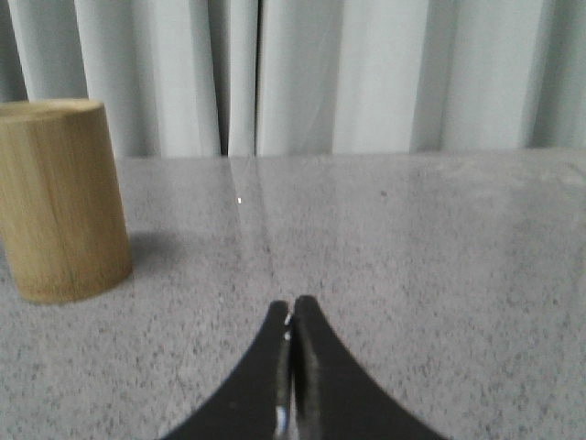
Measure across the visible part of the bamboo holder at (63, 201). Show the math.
Real size ≈ 14.7 cm
Edge pixels: (47, 100), (72, 301)
Apparent size = √((72 - 47)² + (301 - 100)²) = 203 px
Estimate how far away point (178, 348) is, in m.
0.264
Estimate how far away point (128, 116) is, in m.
0.687
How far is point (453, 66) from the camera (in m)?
0.677
